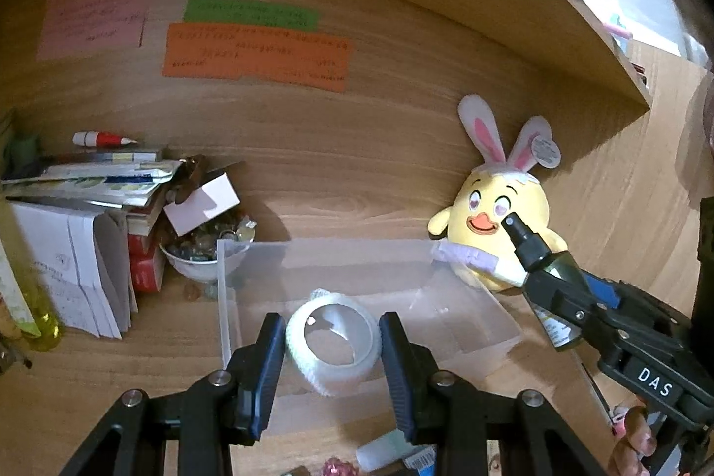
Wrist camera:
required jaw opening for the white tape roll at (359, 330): 4cm
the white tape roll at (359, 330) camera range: 12cm
